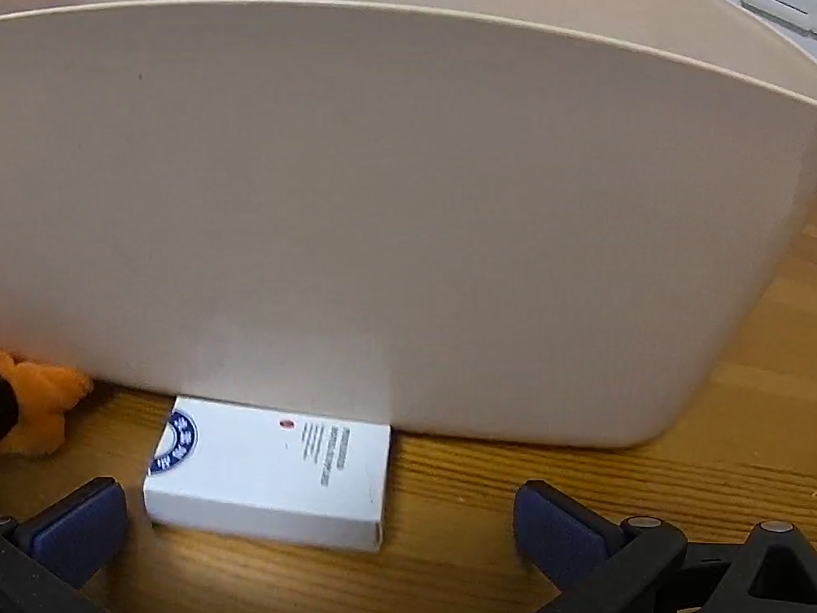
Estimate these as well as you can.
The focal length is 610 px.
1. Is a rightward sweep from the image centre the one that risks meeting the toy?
No.
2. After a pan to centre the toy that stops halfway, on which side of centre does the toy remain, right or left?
Left.
